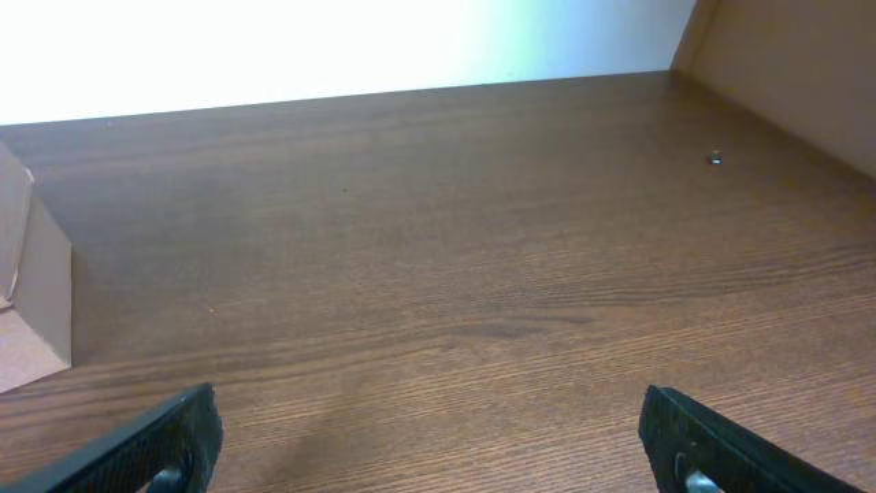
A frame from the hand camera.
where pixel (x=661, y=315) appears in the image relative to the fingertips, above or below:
above
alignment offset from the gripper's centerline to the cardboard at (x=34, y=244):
left 0.256 meters, then down 0.045 meters
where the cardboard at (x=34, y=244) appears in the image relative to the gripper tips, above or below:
above
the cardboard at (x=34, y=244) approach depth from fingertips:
0.181 meters
